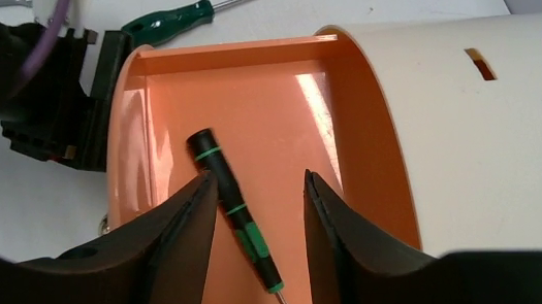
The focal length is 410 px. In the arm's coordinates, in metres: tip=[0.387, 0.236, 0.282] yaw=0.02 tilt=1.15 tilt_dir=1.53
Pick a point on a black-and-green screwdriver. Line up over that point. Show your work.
Black-and-green screwdriver: pixel (236, 216)
Where the gripper would land: (245, 200)
Error right in the image: about -0.005 m
Error up in the image: about -0.009 m
Image right, in the arm's axes = (cos(yaw), sin(yaw)) = (cos(0.02), sin(0.02)) = (1.000, 0.020)
Image up, in the arm's axes = (-sin(yaw), cos(yaw)) = (-0.020, 1.000)
Move = error right * image right + error up * image up = -0.005 * (1.000, 0.020) + (-0.009) * (-0.020, 1.000) = (-0.005, -0.009) m
Target = tip + move = (0.387, 0.236) + (-0.005, -0.009) = (0.382, 0.227) m
Distance to move = sqrt((-0.005)^2 + (-0.009)^2) = 0.010 m
Lined up to begin with (within 0.02 m)? 0.010 < 0.02, so yes
